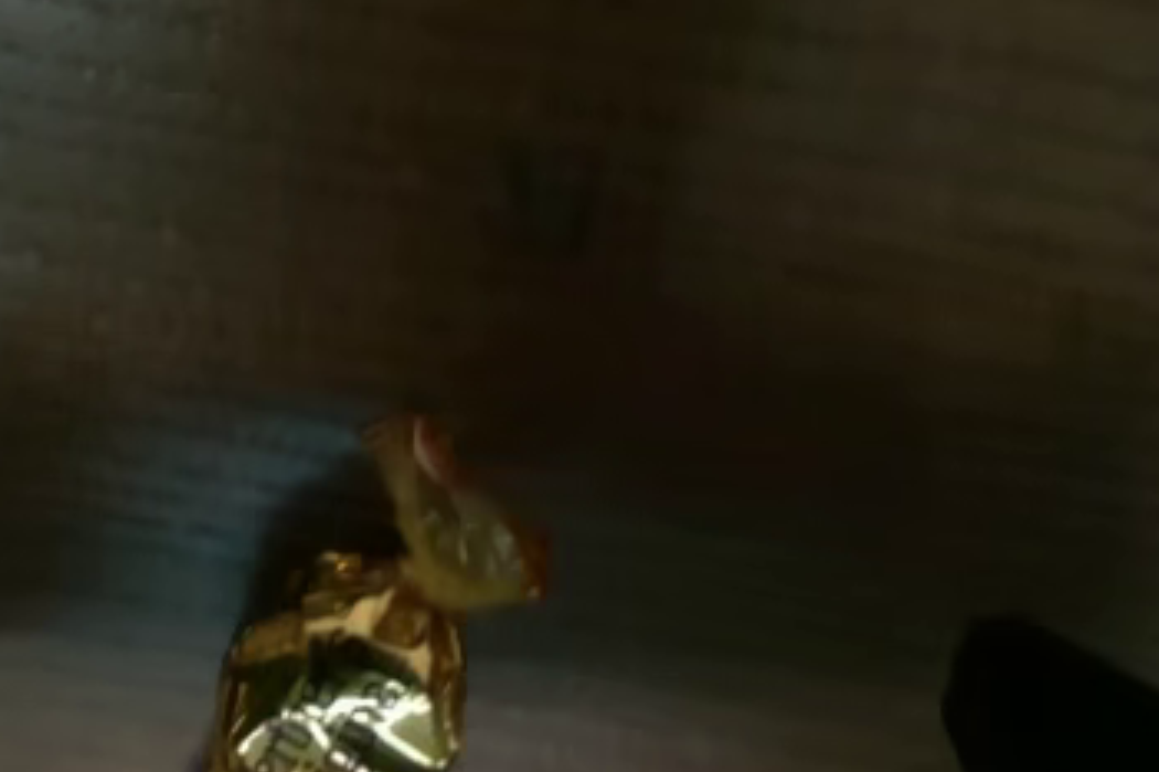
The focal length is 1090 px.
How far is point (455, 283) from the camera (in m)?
0.092
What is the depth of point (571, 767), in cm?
11.1
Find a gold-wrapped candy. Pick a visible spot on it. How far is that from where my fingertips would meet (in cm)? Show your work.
Where the fingertips would meet: pixel (457, 612), depth ≈ 9.9 cm
Gold-wrapped candy: pixel (346, 667), depth ≈ 9.1 cm
Forward = object depth − fingertip depth = 9.1 − 9.9 = -0.8 cm
Right of the fingertips ≈ -0.9 cm
Down from the fingertips ≈ 0.2 cm
Straight-line distance = √(forward² + right² + down²) = √((-0.8)² + (-0.9)² + 0.2²) = 1.2 cm
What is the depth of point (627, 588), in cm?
10.3
